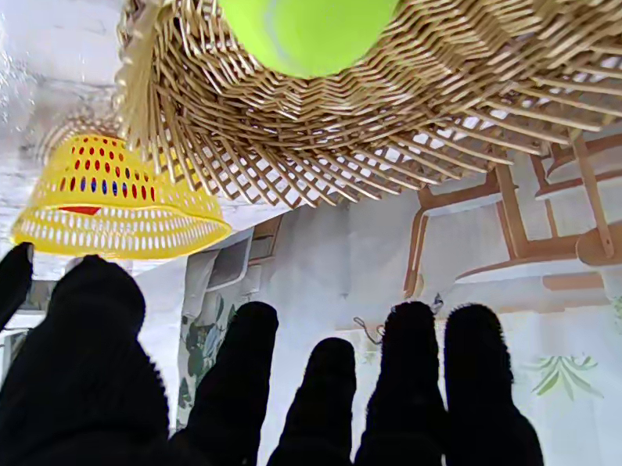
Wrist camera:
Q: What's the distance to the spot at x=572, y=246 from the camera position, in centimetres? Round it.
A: 57 centimetres
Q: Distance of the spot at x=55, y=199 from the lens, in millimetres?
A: 285 millimetres
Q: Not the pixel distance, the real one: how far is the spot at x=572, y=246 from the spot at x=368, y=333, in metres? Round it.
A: 0.33 metres
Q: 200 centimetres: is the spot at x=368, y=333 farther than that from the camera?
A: No
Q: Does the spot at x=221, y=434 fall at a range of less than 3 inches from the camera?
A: No
